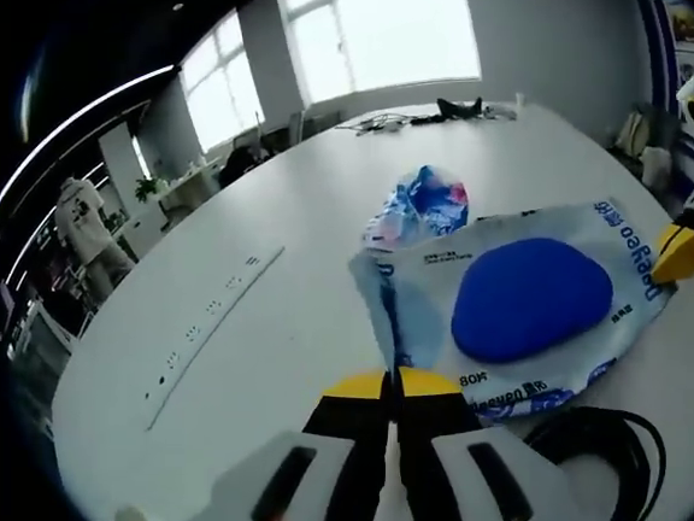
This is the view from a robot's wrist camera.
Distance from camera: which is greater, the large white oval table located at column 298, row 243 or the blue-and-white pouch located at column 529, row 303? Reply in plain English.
Of the large white oval table located at column 298, row 243 and the blue-and-white pouch located at column 529, row 303, the more remote from the camera is the large white oval table.
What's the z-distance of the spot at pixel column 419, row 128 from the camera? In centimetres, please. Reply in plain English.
Seen from the camera, the spot at pixel column 419, row 128 lies at a depth of 72.3 centimeters.
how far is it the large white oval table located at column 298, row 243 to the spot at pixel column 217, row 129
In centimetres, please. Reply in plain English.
From the large white oval table located at column 298, row 243 to the spot at pixel column 217, row 129 it is 383.3 centimeters.
